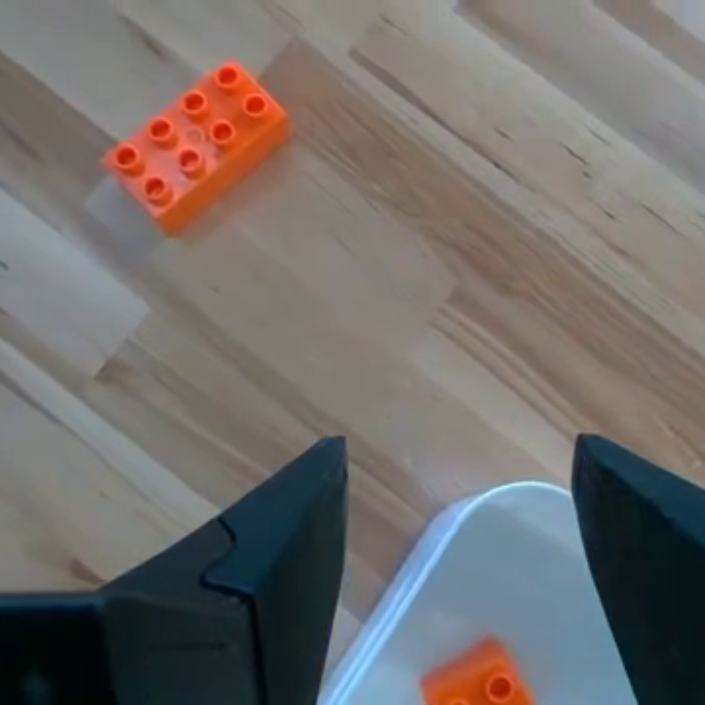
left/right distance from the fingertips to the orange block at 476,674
1.3 cm right

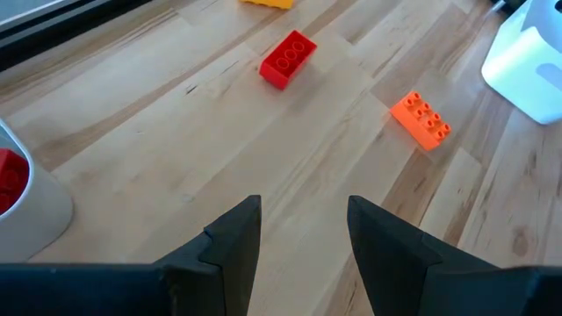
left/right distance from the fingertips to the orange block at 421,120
14.3 cm right

